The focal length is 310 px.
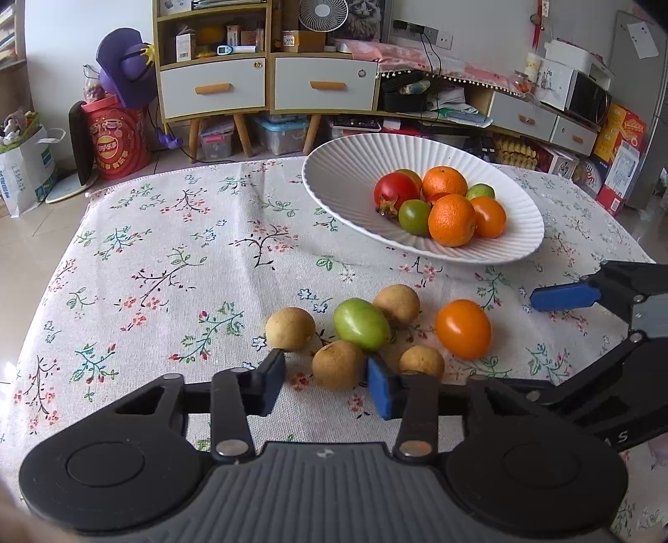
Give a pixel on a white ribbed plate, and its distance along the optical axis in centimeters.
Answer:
(334, 175), 25.0 centimeters

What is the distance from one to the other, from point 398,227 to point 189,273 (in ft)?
0.516

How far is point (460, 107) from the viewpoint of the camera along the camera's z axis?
1.030 metres

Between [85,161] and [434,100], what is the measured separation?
4.531 feet

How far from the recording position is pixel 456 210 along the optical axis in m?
0.186

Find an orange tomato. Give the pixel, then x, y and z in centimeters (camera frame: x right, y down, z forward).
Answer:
[464, 328], at (7.6, 2.3, 15.7)

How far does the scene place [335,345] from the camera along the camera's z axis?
0.147 m

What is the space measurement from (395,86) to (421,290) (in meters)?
1.041

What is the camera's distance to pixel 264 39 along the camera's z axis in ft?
2.480

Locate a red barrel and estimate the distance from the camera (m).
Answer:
(119, 139), 0.875 m

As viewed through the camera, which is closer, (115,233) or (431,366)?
(431,366)

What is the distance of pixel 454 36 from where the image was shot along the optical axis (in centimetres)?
99.8

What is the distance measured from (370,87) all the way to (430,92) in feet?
0.873

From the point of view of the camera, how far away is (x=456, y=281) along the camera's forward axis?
0.209 m

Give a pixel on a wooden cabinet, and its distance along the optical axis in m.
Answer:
(267, 79), 0.851 m

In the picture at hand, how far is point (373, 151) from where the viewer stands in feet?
0.953

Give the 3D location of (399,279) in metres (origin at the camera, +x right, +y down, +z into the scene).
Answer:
(0.050, -0.005, 0.207)

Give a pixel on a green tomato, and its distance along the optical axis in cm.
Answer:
(361, 324), 15.6 cm

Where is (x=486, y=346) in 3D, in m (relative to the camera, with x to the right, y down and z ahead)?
(0.090, 0.034, 0.155)

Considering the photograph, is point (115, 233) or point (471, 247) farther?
point (115, 233)

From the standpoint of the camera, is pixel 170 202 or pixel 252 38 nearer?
pixel 170 202

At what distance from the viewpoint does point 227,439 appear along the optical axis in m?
0.061
